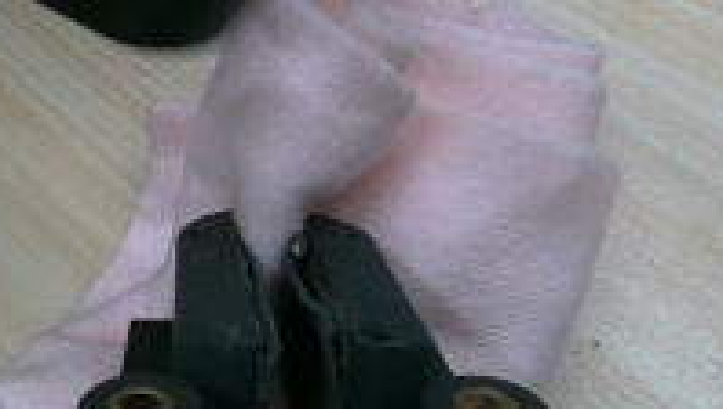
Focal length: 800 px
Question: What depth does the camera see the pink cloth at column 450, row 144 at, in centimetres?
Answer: 9.5 centimetres

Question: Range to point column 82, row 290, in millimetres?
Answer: 128 millimetres

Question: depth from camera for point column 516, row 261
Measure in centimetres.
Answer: 9.4 centimetres

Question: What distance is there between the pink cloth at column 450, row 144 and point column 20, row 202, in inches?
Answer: 3.2 inches

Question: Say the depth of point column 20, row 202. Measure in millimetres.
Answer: 135 millimetres

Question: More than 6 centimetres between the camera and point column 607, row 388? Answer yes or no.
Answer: yes

